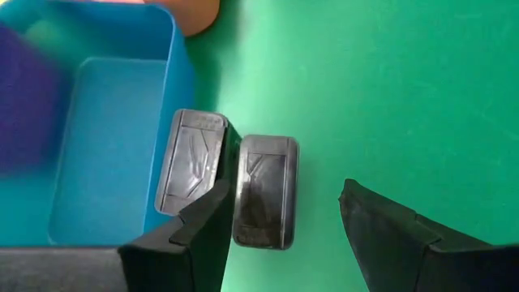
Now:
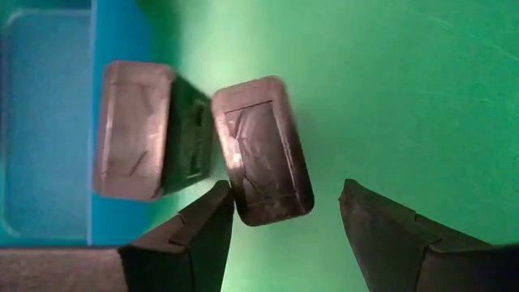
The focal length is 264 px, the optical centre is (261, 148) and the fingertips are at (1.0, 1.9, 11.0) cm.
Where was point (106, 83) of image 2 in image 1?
[175, 124]
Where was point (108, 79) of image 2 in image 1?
[177, 121]
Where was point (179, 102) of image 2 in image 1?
[227, 143]
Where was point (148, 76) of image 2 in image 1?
[209, 122]
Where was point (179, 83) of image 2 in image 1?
[229, 128]
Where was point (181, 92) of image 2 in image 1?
[229, 135]
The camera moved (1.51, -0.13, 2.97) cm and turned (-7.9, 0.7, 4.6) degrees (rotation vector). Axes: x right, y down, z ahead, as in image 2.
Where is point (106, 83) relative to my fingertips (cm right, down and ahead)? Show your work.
Same point in image 1: (175, 124)
Lens distortion: small
Corrected for the turn = (175, 124) rotated by (7.9, -0.7, -4.6) degrees = (166, 94)
Parallax in x = 166 − 106 = 60 px
Pixels from centre = 166 − 261 = -95 px
Depth = (focal length × move right − pixels from centre × move ahead) / parallax = (264 × 1.51 − (-95) × 2.97) / 60 = (398.64 − (-282.15)) / 60 = 680.79 / 60 = 11.3 cm
Right of the camera = (x − centre x) × depth / focal length = (106 − 261) × 11.3 / 264 = -6.6 cm
Down from the camera = (y − centre y) × depth / focal length = (83 − 148) × 11.3 / 264 = -2.8 cm
Offset = (right, down, depth) − fingertips = (-6.6, -2.8, 11.3) − (1.0, 1.9, 11.0) = (-7.6, -4.7, 0.3) cm
Is that point where the fingertips would close? no
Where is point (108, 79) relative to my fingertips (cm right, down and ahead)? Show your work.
Same point in image 1: (177, 121)
Lens distortion: small
Corrected for the turn = (177, 121) rotated by (7.9, -0.7, -4.6) degrees = (168, 91)
Parallax in x = 168 − 108 = 60 px
Pixels from centre = 168 − 261 = -93 px
Depth = (focal length × move right − pixels from centre × move ahead) / parallax = (264 × 1.51 − (-93) × 2.97) / 60 = (398.64 − (-276.21)) / 60 = 674.85 / 60 = 11.2 cm
Right of the camera = (x − centre x) × depth / focal length = (108 − 261) × 11.2 / 264 = -6.5 cm
Down from the camera = (y − centre y) × depth / focal length = (79 − 148) × 11.2 / 264 = -2.9 cm
Offset = (right, down, depth) − fingertips = (-6.5, -2.9, 11.2) − (1.0, 1.9, 11.0) = (-7.5, -4.8, 0.2) cm
Is that point where the fingertips would close? no
